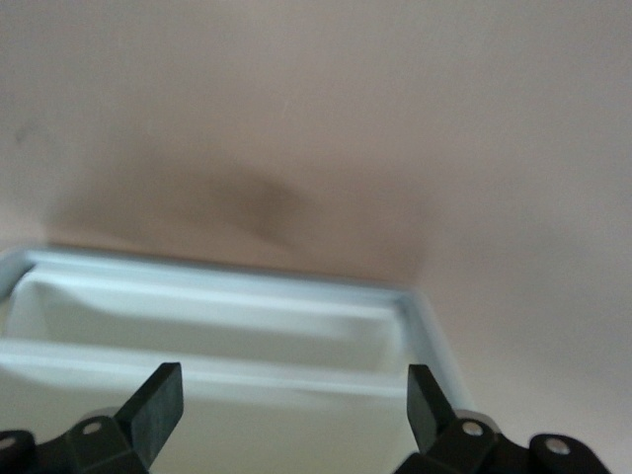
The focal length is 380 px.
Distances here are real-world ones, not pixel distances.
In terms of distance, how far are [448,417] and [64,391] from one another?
0.194 meters

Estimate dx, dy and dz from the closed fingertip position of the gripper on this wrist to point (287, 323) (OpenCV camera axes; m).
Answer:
(-0.012, -0.003, 0.111)

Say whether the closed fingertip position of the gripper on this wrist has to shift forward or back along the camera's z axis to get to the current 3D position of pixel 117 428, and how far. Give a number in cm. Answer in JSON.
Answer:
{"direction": "back", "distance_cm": 6.0}

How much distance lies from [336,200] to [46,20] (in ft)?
0.603

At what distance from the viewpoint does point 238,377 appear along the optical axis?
0.666 feet

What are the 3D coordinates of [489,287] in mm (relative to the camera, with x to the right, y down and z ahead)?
(127, 35, 284)

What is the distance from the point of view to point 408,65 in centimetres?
20.9

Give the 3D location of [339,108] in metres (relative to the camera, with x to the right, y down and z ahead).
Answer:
(0.012, -0.077, 0.220)

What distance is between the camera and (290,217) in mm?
255

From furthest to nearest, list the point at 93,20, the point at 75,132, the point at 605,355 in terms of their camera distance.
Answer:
the point at 605,355, the point at 75,132, the point at 93,20

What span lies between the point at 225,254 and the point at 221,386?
95 mm

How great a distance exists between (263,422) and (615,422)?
1.162ft

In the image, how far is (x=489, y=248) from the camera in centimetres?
26.7

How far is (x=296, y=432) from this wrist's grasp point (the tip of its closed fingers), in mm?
85

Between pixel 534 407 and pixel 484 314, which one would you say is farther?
pixel 534 407

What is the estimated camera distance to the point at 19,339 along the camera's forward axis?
9.44 inches

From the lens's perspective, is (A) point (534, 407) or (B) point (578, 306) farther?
(A) point (534, 407)

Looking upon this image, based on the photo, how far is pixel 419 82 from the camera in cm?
21.3

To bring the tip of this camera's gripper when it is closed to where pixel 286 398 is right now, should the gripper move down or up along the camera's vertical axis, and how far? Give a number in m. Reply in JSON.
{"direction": "down", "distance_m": 0.025}

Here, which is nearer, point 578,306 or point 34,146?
point 34,146

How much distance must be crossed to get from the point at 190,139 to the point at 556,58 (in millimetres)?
212

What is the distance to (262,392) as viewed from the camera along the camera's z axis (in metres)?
0.209

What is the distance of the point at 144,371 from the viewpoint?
0.197m

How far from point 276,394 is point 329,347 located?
3.36 inches

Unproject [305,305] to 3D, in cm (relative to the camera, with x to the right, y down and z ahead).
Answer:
(-0.9, 4.5, 27.0)

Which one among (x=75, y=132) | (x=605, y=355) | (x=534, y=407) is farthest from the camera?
(x=534, y=407)

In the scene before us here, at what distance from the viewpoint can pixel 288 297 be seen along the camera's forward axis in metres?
0.268
